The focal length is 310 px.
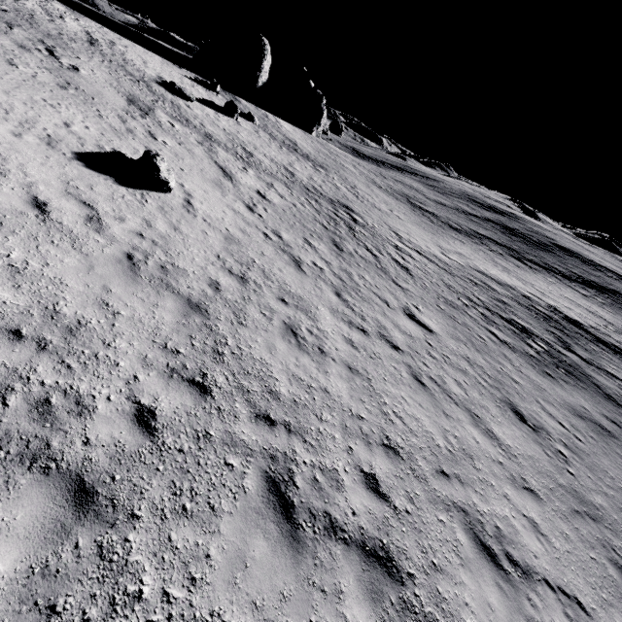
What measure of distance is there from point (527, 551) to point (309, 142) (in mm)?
45698

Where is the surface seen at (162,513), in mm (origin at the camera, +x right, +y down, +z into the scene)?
(-1874, 2562, 3932)

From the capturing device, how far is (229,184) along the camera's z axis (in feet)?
48.3

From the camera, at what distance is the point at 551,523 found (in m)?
7.08

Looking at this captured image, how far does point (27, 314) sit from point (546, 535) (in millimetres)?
10894

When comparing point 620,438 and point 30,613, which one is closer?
point 30,613

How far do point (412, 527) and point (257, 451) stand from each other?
3.07 m

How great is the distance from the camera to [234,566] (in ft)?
12.7

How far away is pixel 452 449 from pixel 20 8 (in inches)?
1198

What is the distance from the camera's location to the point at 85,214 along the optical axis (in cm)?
757

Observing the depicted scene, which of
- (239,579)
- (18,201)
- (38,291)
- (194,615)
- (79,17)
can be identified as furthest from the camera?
(79,17)

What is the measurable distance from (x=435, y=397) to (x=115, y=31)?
38.9 m

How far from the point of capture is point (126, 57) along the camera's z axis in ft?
74.5

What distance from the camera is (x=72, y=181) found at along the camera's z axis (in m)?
8.31

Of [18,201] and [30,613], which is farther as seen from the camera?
[18,201]

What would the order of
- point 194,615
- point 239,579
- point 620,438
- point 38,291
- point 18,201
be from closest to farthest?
point 194,615 < point 239,579 < point 38,291 < point 18,201 < point 620,438

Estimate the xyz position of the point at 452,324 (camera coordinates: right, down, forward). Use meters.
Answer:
(6.48, 0.60, 14.25)

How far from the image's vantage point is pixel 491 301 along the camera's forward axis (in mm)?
19938

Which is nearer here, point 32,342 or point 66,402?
point 66,402

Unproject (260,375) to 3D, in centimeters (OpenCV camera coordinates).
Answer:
(-105, 135, 650)

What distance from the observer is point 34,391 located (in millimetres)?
4238

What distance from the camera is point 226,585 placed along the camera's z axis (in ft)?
12.2

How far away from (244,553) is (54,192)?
8822 mm
